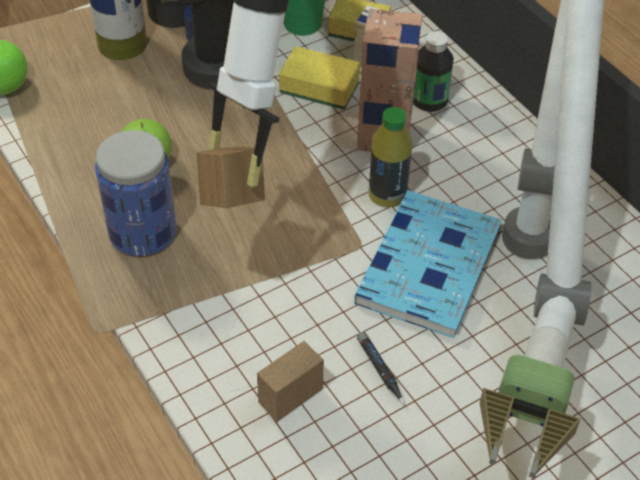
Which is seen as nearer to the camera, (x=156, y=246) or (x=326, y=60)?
(x=156, y=246)

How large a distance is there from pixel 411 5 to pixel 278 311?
2.109ft

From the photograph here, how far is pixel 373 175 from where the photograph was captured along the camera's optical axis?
1478 mm

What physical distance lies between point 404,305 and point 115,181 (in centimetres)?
38.2

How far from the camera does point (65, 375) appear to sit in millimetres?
2396

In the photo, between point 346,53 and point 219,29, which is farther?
point 346,53

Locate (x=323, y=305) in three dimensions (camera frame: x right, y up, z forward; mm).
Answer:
(4, -82, 1400)

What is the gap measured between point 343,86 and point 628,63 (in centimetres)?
170.7

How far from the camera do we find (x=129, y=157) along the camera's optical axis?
4.444ft

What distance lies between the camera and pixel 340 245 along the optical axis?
1463 millimetres

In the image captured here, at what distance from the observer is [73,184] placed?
152.6cm

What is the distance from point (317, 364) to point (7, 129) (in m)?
0.625

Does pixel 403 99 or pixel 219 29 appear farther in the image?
pixel 219 29

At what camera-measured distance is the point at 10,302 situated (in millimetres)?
2519

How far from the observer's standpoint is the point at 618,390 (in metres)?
1.325

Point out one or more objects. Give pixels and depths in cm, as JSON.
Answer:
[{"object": "jar", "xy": [136, 192], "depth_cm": 135.0}, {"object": "box", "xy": [387, 69], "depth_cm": 145.7}]

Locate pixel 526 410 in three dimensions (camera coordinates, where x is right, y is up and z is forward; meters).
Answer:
(0.215, -0.178, 1.168)

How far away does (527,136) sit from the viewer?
1.601 metres
